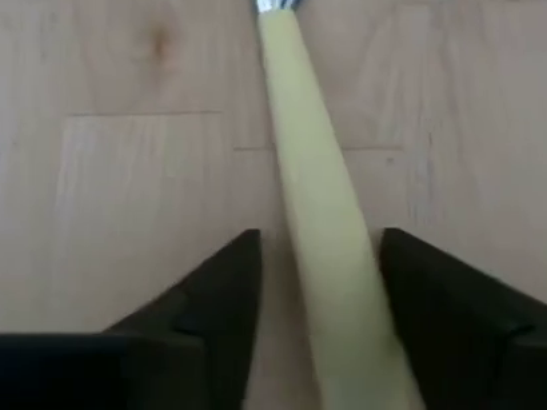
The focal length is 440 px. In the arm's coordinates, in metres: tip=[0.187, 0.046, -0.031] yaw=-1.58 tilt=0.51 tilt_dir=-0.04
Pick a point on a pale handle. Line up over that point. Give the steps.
Pale handle: at (360, 369)
Going straight down, the gripper lands at: (319, 245)
Error right in the image ≈ 0.006 m
Error up in the image ≈ -0.025 m
Image right, in the arm's axes = (cos(yaw), sin(yaw)) = (cos(-1.58), sin(-1.58)) = (-0.009, -1.000)
Image up, in the arm's axes = (-sin(yaw), cos(yaw)) = (1.000, -0.009)
Move = error right × image right + error up × image up = 0.006 × (-0.009, -1.000) + (-0.025) × (1.000, -0.009) = (-0.025, -0.006) m
Goal = tip + move = (0.187, 0.046) + (-0.025, -0.006) = (0.162, 0.040) m
Distance to move = √((-0.025)² + (-0.006)²) = 0.026 m
Lined up before the move (within 0.02 m)? 0.026 ≥ 0.02, so no
